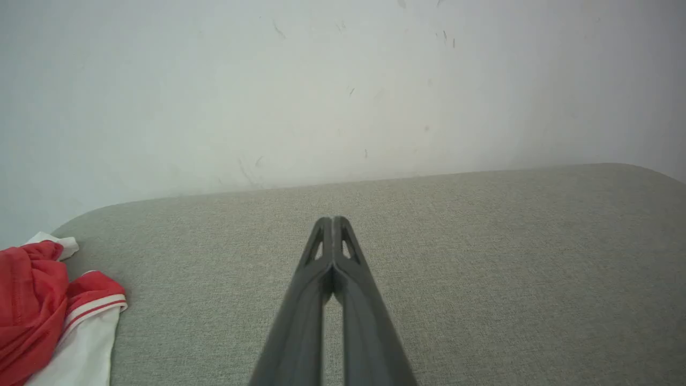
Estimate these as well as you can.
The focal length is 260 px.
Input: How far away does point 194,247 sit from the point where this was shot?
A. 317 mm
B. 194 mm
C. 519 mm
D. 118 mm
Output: A.
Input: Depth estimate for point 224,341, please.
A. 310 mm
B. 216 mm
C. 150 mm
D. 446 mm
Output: B.
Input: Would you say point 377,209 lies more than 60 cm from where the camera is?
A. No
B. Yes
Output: A.
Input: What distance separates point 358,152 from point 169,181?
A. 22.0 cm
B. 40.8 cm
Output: B.
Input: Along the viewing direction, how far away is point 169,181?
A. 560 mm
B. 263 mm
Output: A.
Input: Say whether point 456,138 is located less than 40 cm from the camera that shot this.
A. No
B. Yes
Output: A.
